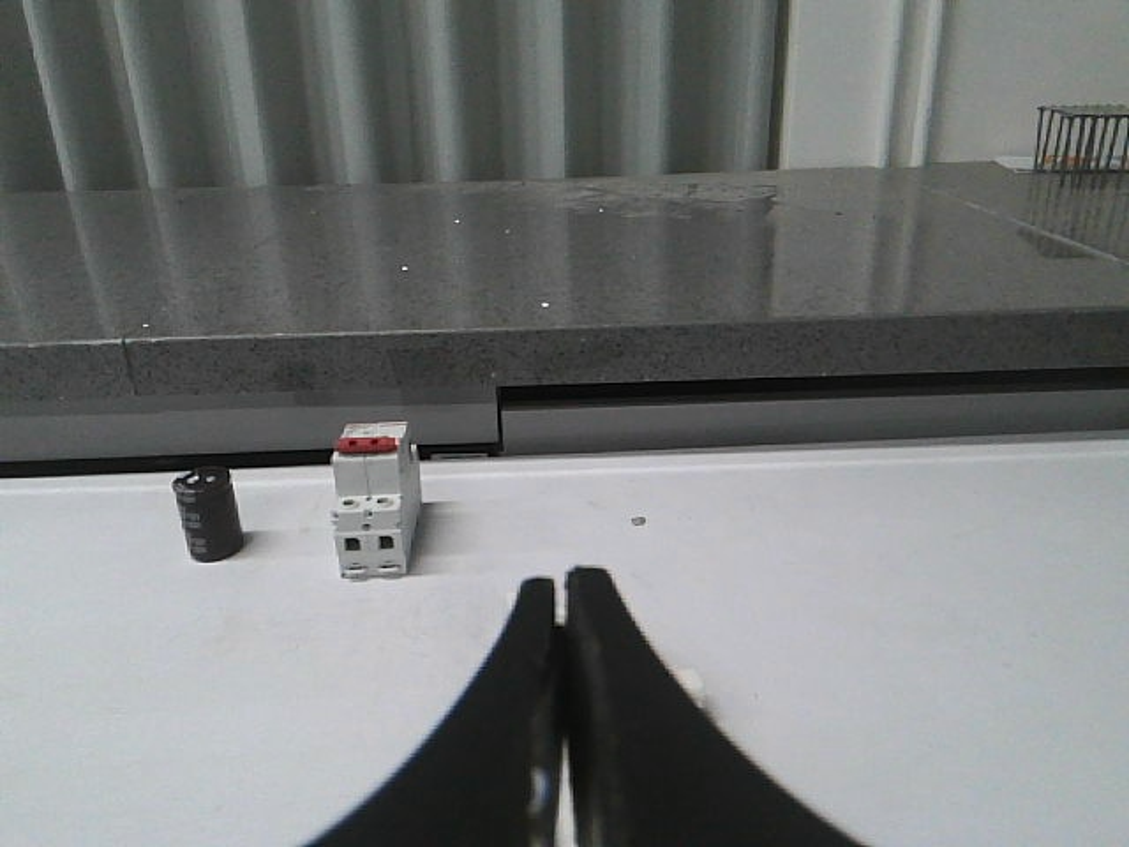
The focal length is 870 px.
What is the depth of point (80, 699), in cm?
39.1
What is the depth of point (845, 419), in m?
0.595
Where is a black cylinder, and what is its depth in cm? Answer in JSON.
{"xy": [205, 494], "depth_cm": 47.0}
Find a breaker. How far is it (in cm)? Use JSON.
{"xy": [374, 457], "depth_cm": 45.7}
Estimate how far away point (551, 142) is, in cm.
111.1
